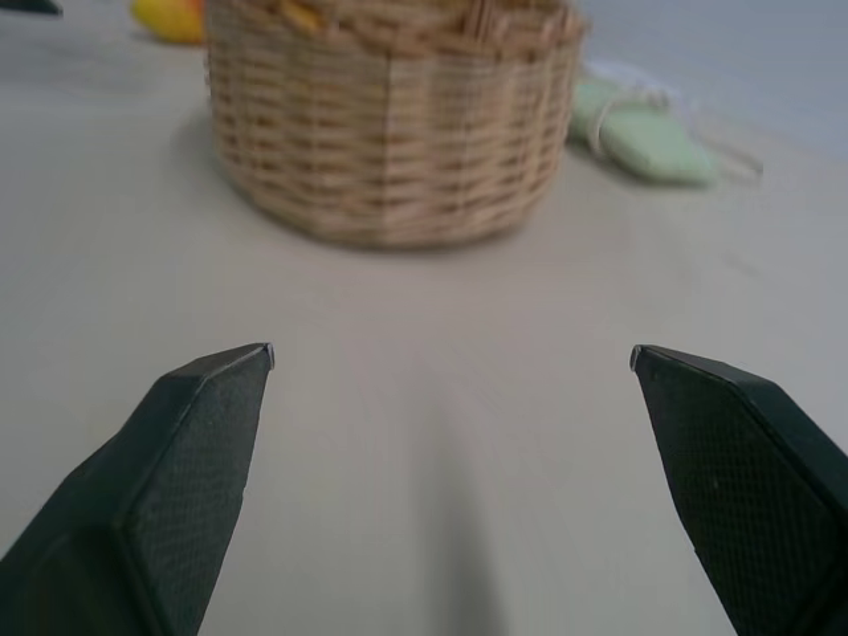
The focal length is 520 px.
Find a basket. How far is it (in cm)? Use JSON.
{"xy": [391, 122], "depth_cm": 22.5}
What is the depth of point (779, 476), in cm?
6.3
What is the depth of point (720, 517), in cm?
7.3
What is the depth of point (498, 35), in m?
0.21
